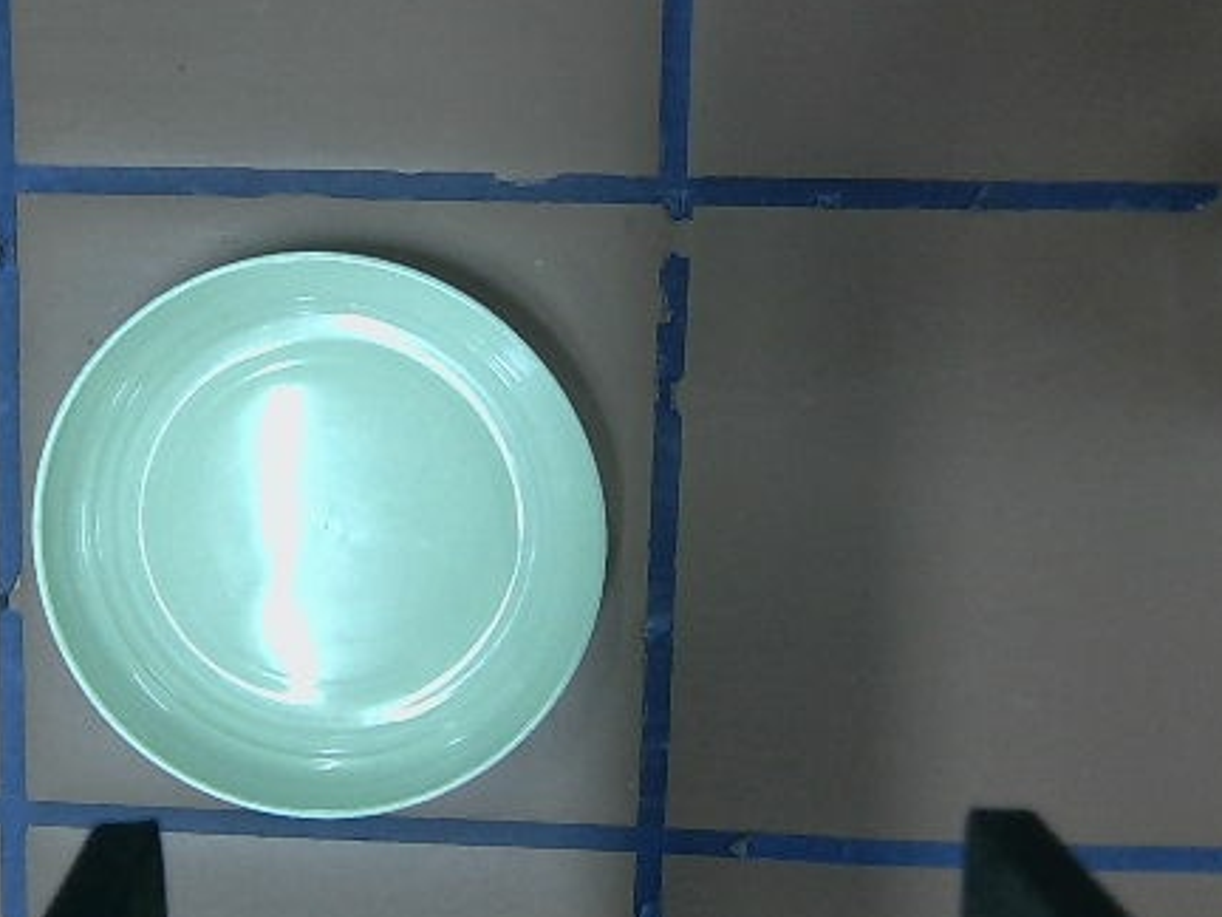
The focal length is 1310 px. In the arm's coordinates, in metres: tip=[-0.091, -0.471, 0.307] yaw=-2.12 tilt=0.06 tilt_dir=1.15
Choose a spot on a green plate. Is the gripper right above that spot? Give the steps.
Green plate: pixel (321, 530)
Going straight down, the gripper lands at: (537, 436)
Error right in the image ≈ -0.080 m
Error up in the image ≈ -0.036 m
Image right, in the arm's axes = (cos(yaw), sin(yaw)) = (cos(-2.12), sin(-2.12)) = (-0.522, -0.853)
Image up, in the arm's axes = (-sin(yaw), cos(yaw)) = (0.853, -0.522)
Move = error right × image right + error up × image up = -0.080 × (-0.522, -0.853) + (-0.036) × (0.853, -0.522) = (0.011, 0.087) m
Target = tip + move = (-0.091, -0.471) + (0.011, 0.087) = (-0.080, -0.384) m
Length of the move = √(0.011² + 0.087²) = 0.088 m
Lined up (within 0.02 m)? 0.088 ≥ 0.02, so no
